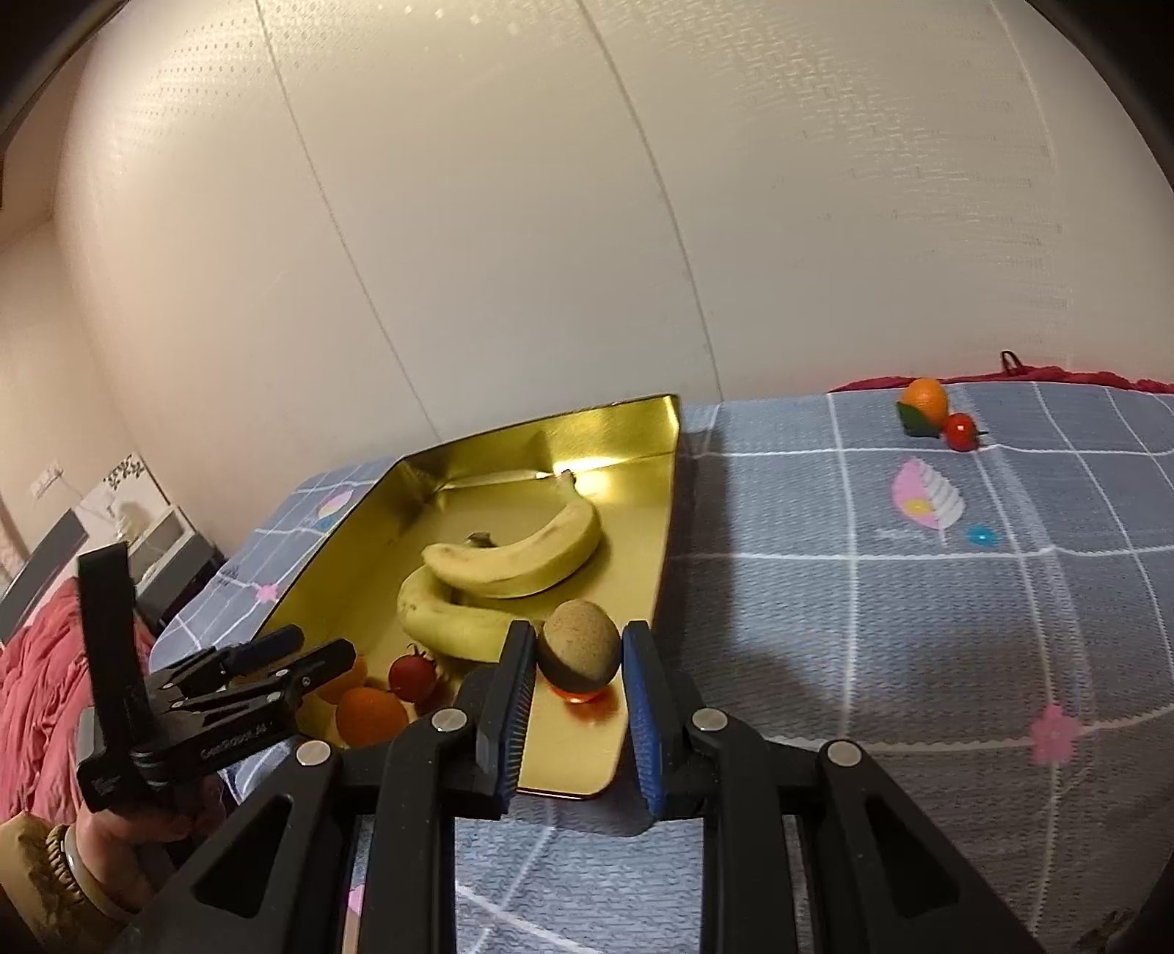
Query: Ignore everything else; how wide is the brown round fruit? A rough figure will do.
Result: 1 in
Query: Which is more close to camera, the grey checked tablecloth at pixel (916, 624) or the tomato?
Result: The grey checked tablecloth
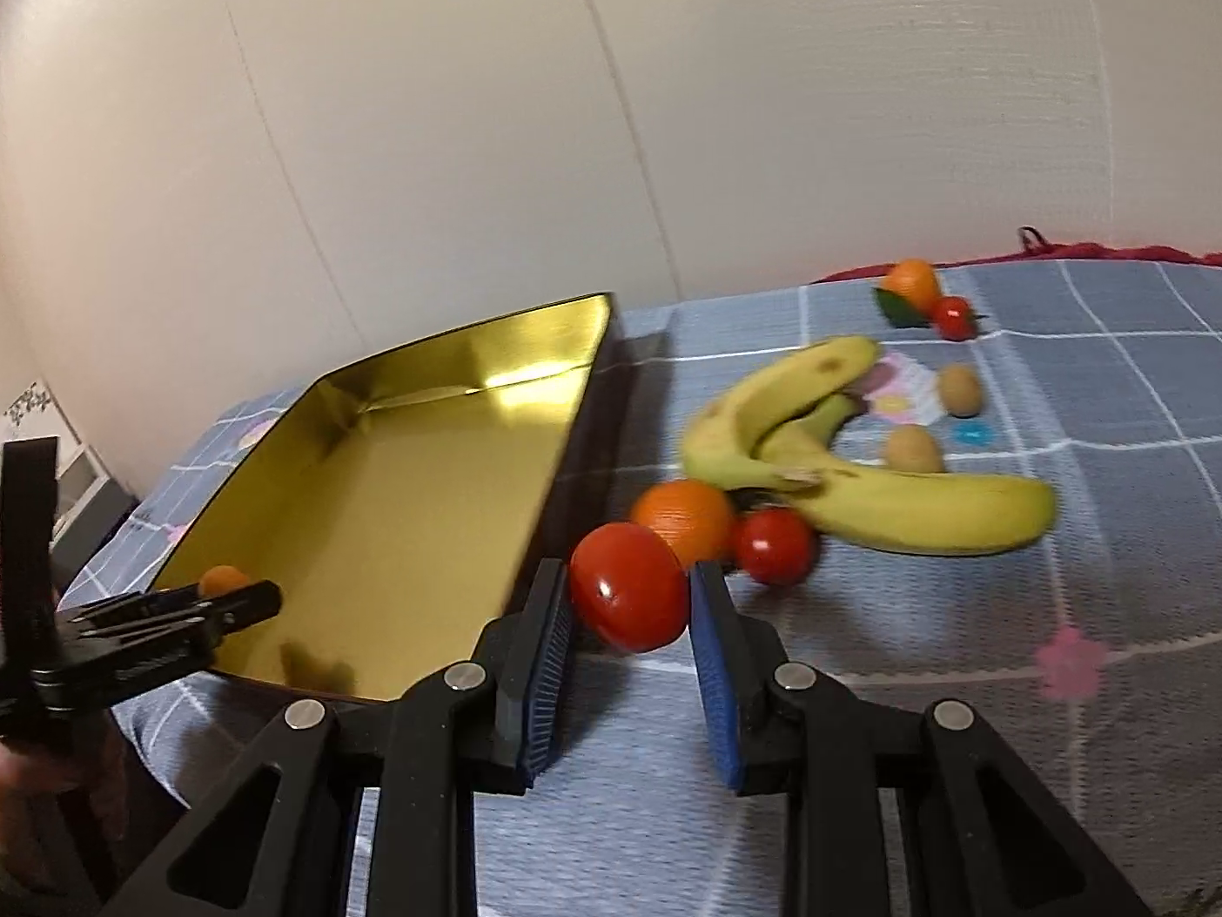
Query: Which is more close to camera, the small tomato at pixel (775, 546) or the small red fruit at pixel (953, 315)?
Result: The small tomato
